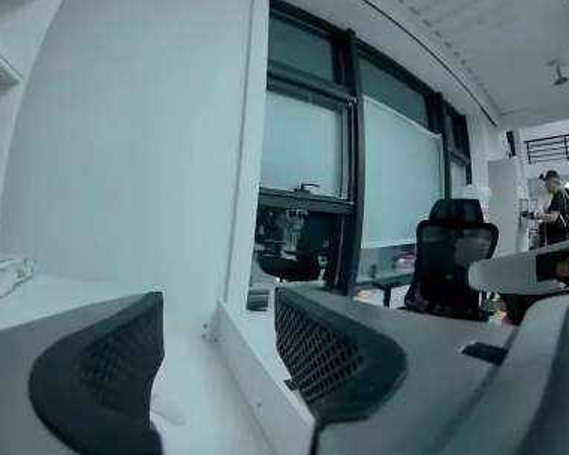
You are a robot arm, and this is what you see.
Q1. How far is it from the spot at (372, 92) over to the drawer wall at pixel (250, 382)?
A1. Around 7.1 ft.

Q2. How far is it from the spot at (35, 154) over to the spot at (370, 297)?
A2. Around 7.0 ft.

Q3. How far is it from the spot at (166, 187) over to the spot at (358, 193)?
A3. Around 4.2 ft.

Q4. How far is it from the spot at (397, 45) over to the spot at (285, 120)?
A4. Around 4.9 ft.

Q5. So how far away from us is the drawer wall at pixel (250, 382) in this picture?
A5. Around 1.3 ft.

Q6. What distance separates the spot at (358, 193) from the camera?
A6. Around 5.2 ft.

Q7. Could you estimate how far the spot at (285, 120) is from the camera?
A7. Around 4.4 ft.

